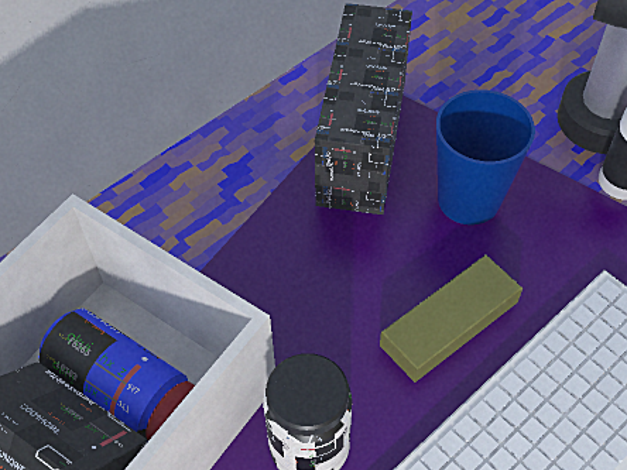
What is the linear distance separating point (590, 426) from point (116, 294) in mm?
428

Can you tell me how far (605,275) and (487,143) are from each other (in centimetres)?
16.4

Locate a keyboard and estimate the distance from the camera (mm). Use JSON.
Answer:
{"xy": [516, 460], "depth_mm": 705}

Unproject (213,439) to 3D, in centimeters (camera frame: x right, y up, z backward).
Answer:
(-7.8, -16.0, -69.4)

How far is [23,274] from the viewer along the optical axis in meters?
0.71

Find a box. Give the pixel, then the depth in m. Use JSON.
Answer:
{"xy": [362, 109], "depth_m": 0.808}

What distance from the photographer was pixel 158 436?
612 millimetres

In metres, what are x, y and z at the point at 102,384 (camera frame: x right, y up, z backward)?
(-0.166, -0.118, -0.703)

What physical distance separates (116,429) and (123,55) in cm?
55.1

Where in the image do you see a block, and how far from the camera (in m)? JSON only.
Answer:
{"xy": [449, 318], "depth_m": 0.767}

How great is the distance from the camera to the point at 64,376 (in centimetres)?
72.0

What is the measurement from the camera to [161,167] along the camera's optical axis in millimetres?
902

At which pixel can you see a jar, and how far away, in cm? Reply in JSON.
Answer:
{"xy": [308, 417], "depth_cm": 63.0}

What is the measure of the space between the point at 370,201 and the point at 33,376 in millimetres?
343

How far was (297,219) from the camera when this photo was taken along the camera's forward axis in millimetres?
862

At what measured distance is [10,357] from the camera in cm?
75.2

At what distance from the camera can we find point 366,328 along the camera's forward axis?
2.605 ft

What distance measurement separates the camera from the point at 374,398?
2.478ft
